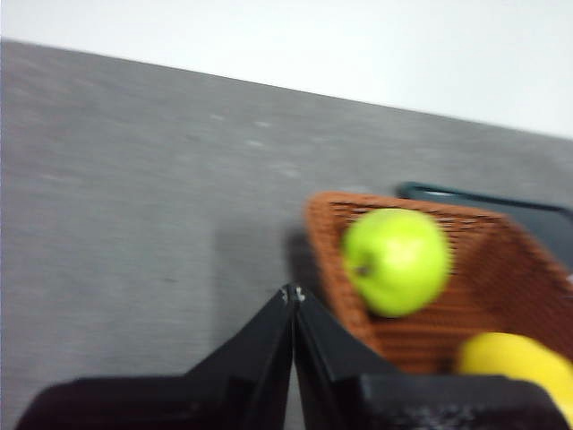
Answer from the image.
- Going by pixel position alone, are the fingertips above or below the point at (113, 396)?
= Above.
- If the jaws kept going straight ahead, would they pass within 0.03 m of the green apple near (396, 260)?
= No.
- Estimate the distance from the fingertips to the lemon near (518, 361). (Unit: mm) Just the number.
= 153
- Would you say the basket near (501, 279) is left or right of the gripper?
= right
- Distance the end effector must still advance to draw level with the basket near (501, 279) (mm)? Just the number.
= 179
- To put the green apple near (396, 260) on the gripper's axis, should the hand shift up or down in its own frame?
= down
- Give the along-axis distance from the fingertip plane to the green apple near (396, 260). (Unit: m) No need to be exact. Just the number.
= 0.11
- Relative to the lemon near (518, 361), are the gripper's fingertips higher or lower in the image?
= Higher.
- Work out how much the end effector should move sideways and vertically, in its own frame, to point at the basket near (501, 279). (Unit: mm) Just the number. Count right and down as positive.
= (170, 93)
